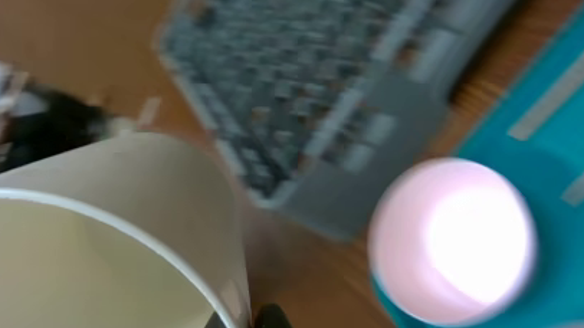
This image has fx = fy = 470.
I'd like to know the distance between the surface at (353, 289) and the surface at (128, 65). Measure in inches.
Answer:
25.3 inches.
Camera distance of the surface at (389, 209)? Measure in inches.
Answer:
15.3 inches.
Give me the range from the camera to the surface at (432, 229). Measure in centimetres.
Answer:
38.4 centimetres.
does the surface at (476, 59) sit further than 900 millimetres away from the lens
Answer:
Nope.
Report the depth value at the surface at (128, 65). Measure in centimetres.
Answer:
87.4 centimetres.
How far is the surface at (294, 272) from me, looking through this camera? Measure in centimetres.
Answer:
51.4 centimetres.
